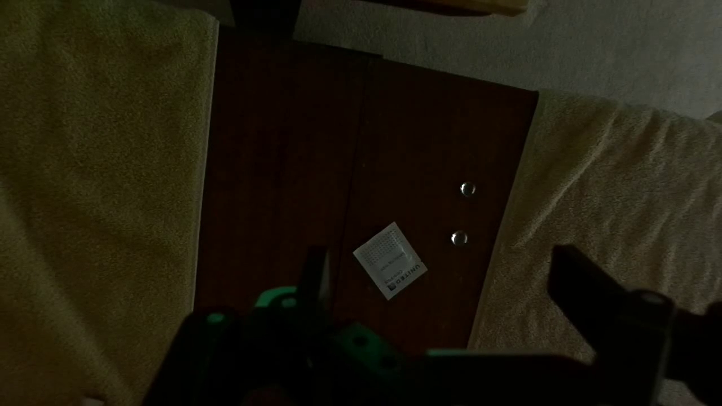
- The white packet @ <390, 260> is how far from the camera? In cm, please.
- 51.4 cm.
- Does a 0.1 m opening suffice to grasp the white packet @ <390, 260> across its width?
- Yes.
